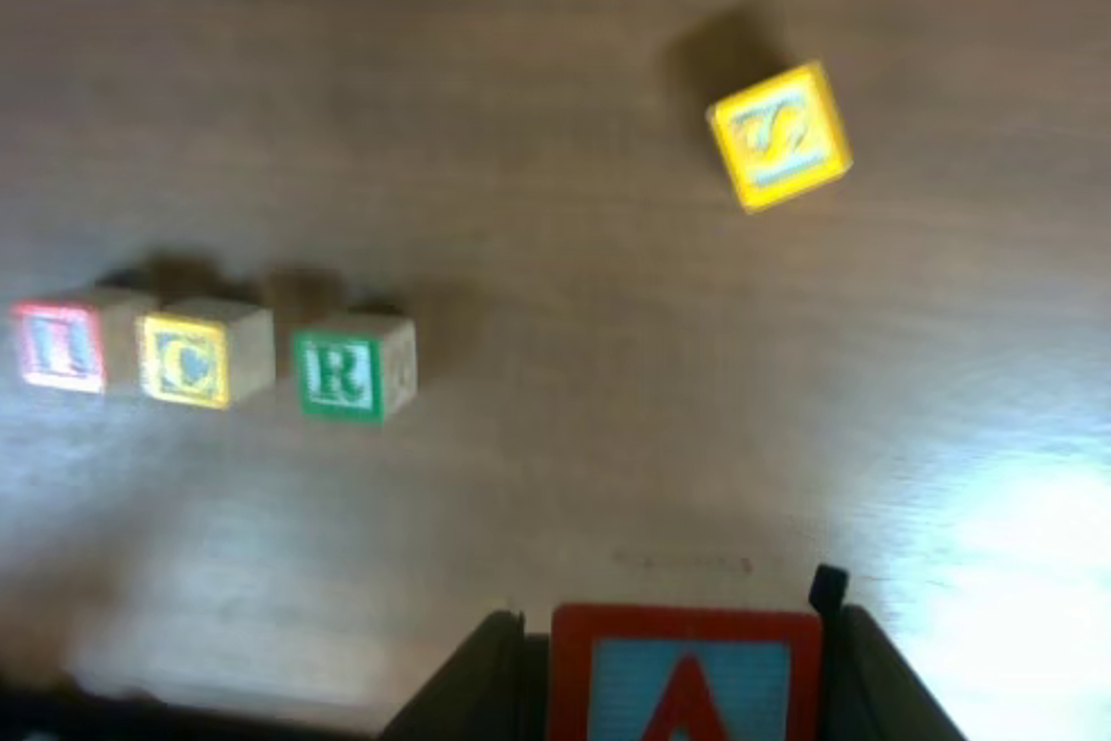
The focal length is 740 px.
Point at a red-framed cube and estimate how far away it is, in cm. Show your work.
Location: (685, 683)
Opposite edges: (551, 697), (815, 708)
Size in pixels = √((815 − 551)² + (708 − 697)²) = 264 px
Actual size ≈ 2.7 cm
Depth = focal length × actual size / size in pixels = 740 × 2.7 / 264 = 7.6 cm
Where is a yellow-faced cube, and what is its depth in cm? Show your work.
Location: (775, 125)
Opposite edges: (725, 160), (836, 115)
Size in pixels = √((836 − 725)² + (160 − 115)²) = 120 px
Actual size ≈ 3.3 cm
Depth = focal length × actual size / size in pixels = 740 × 3.3 / 120 = 20.4 cm
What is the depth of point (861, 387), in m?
0.258
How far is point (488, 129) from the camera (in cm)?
24.5
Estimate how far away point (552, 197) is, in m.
0.249
